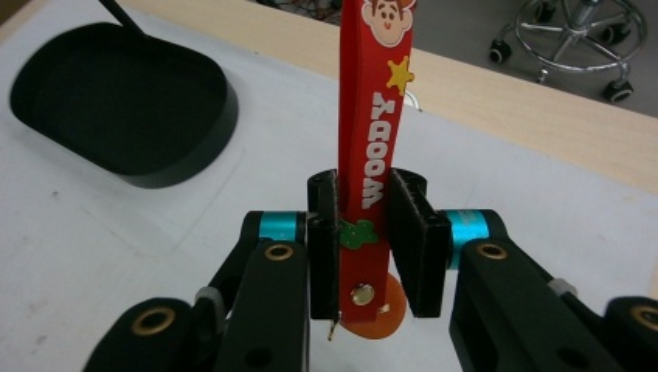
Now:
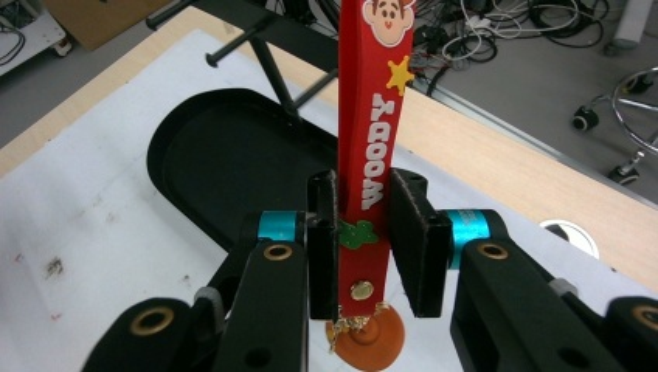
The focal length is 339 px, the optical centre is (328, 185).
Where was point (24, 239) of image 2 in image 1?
out of view
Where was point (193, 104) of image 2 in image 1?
[58, 47]
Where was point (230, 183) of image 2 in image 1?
[96, 110]
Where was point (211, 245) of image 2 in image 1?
[79, 163]
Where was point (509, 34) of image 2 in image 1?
out of view
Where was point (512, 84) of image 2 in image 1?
[432, 30]
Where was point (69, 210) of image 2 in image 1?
out of view
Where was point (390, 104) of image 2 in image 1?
moved
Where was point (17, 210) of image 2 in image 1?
out of view
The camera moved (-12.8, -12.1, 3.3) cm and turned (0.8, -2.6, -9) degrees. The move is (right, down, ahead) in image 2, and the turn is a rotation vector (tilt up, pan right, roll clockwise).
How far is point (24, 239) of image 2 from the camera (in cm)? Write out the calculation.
Same point in image 1: out of view, so can't triangulate
Estimated depth ≈ 38.5 cm
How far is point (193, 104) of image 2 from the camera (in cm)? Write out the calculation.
Same point in image 1: (58, 47)
Lens distortion: small
Without the rotation = (58, 47) rotated by (-0.8, 2.6, 9) degrees = (107, 19)
Disparity in x = 107 − 193 = -86 px
Pixels from centre = 107 − 328 = -221 px
Depth = (focal length × move right − pixels from centre × move ahead) ÷ disparity = (339 × (-12.8) − (-221) × 3.3) ÷ (-86) = (-4339.2 − (-729.3)) ÷ (-86) = -3609.9 ÷ (-86) = 42.0 cm
